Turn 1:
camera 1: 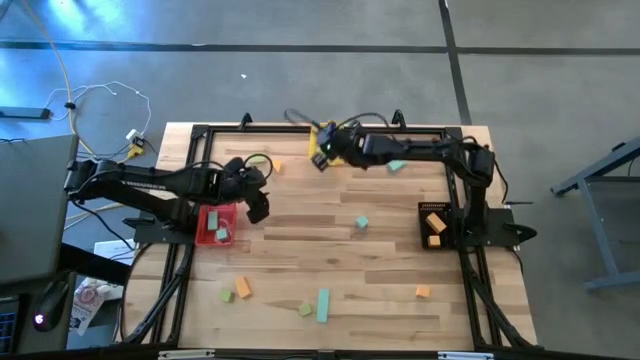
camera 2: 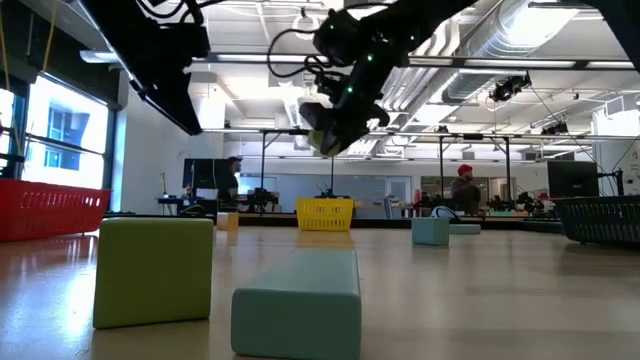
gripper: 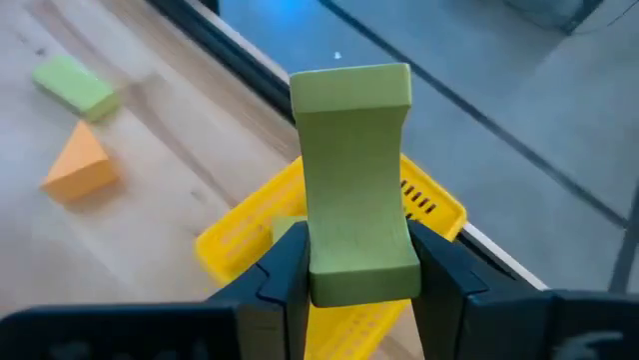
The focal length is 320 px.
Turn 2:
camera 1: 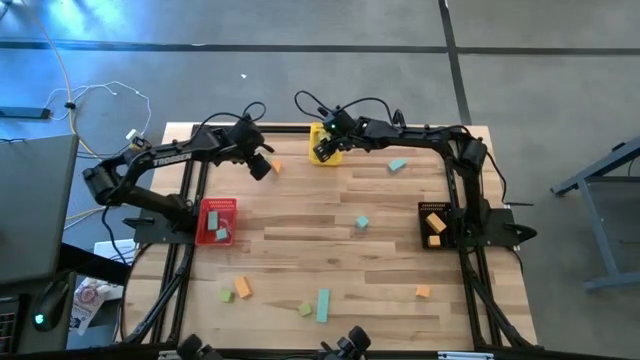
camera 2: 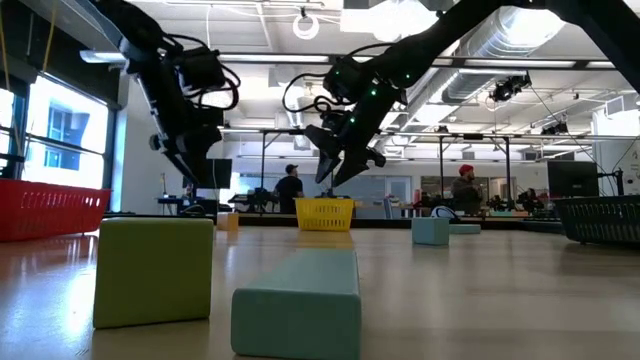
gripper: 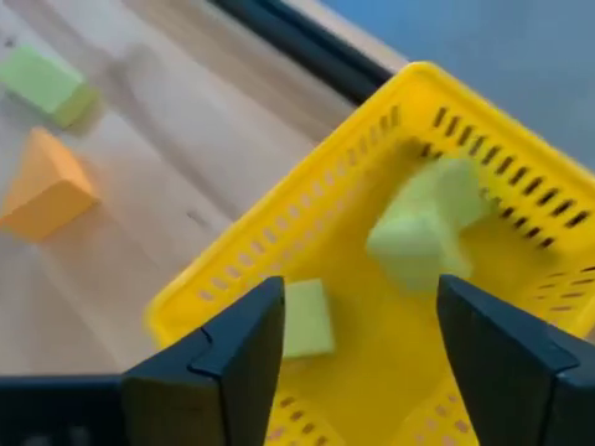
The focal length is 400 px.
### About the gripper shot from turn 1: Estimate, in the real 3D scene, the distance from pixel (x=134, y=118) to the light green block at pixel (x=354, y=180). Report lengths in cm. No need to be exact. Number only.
26

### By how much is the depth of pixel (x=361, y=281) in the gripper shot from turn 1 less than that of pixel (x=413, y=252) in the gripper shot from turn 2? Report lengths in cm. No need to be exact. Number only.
9

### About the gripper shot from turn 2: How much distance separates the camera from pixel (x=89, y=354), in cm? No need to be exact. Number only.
21

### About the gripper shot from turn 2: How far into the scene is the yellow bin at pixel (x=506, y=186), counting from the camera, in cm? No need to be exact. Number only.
17

